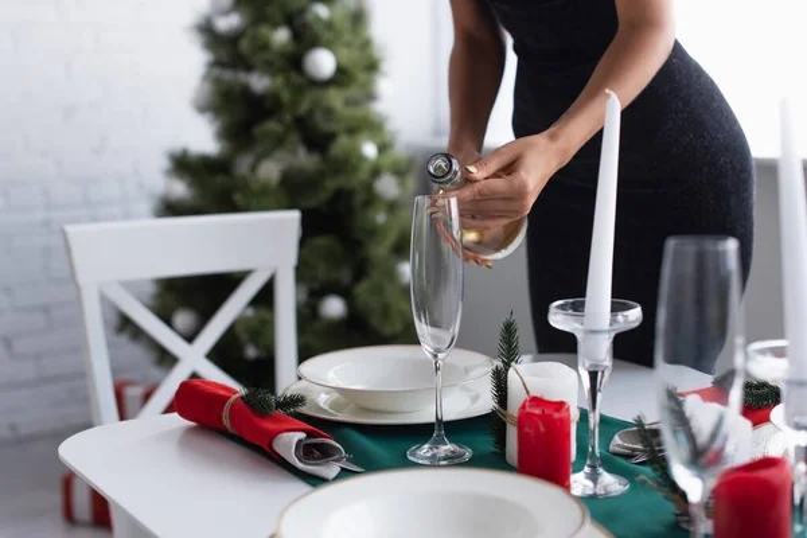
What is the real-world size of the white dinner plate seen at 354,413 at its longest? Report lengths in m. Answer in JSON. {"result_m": 0.22}
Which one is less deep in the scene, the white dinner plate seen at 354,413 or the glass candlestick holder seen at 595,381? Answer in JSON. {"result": "glass candlestick holder"}
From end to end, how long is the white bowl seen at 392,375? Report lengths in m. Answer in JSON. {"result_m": 0.21}
